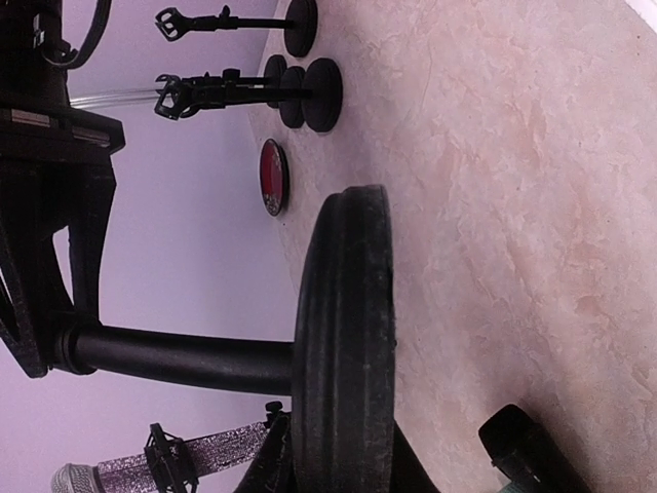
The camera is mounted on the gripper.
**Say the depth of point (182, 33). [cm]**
45.8 centimetres

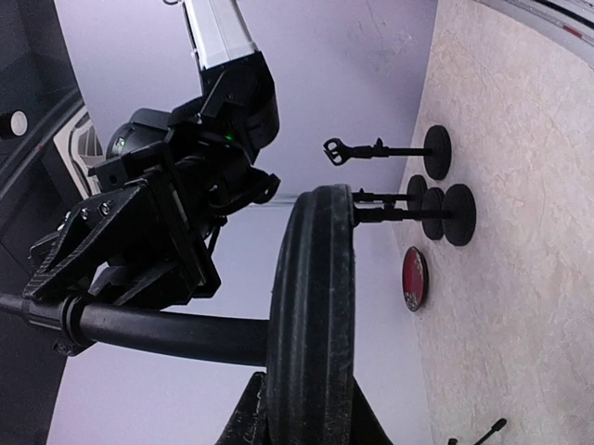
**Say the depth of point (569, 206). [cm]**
26.9 centimetres

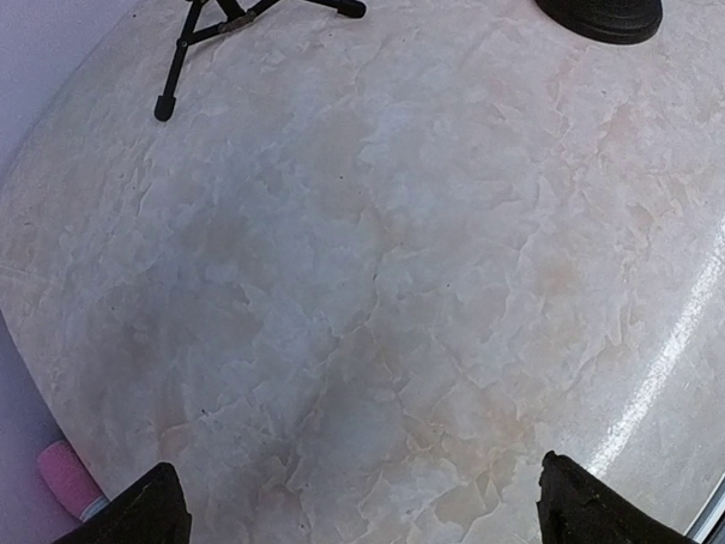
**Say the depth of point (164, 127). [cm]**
31.8 centimetres

